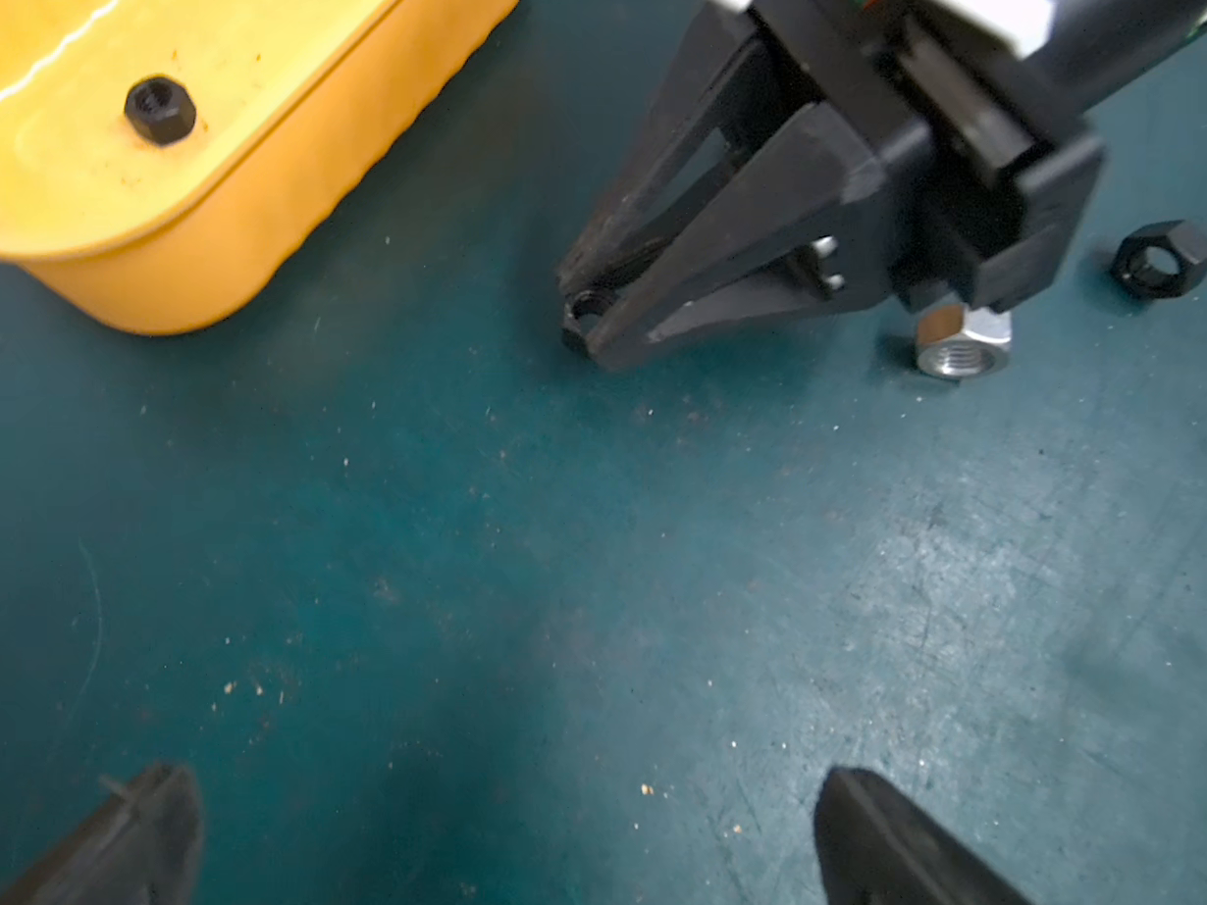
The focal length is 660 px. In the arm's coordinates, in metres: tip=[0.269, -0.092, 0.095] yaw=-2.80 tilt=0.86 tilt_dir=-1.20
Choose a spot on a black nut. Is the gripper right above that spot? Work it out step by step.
Black nut: at (1169, 244)
Going straight down, the gripper lands at: (518, 767)
Error right in the picture ≈ 0.202 m
Error up in the picture ≈ 0.137 m
Picture right, in the arm's axes = (cos(yaw), sin(yaw)) = (cos(-2.80), sin(-2.80)) = (-0.942, -0.335)
Picture up, in the arm's axes = (-sin(yaw), cos(yaw)) = (0.335, -0.942)
Move = error right × picture right + error up × picture up = 0.202 × (-0.942, -0.335) + 0.137 × (0.335, -0.942) = (-0.144, -0.197) m
Target = tip + move = (0.269, -0.092) + (-0.144, -0.197) = (0.125, -0.289) m
Distance to move = √((-0.144)² + (-0.197)²) = 0.244 m
Lined up (within 0.02 m)? 0.244 ≥ 0.02, so no
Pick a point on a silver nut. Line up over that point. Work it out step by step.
Silver nut: at (966, 338)
Going straight down, the gripper lands at: (518, 767)
Error right in the picture ≈ 0.130 m
Error up in the picture ≈ 0.107 m
Picture right, in the arm's axes = (cos(yaw), sin(yaw)) = (cos(-2.80), sin(-2.80)) = (-0.942, -0.335)
Picture up, in the arm's axes = (-sin(yaw), cos(yaw)) = (0.335, -0.942)
Move = error right × picture right + error up × picture up = 0.130 × (-0.942, -0.335) + 0.107 × (0.335, -0.942) = (-0.087, -0.144) m
Target = tip + move = (0.269, -0.092) + (-0.087, -0.144) = (0.182, -0.236) m
Distance to move = √((-0.087)² + (-0.144)²) = 0.168 m
Lined up before the move (within 0.02 m)? 0.168 ≥ 0.02, so no
